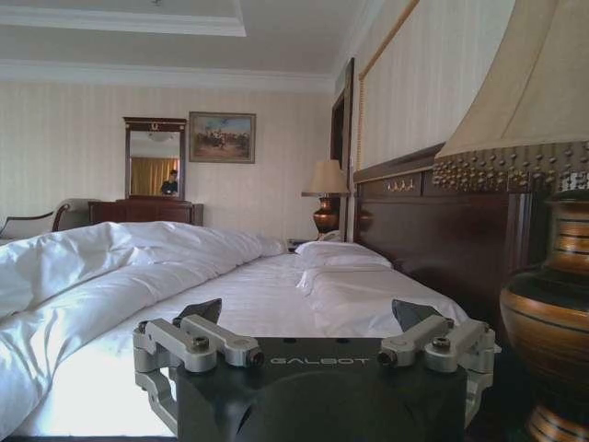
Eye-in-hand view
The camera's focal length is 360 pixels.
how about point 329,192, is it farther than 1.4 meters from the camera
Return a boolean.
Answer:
True
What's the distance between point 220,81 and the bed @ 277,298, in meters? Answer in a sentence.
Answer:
Point 220,81 and the bed @ 277,298 sit about 3.57 meters from each other.
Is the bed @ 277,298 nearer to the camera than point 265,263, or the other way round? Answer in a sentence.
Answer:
Comparing point 265,263 with the bed @ 277,298, the nearer to the camera is the bed @ 277,298.
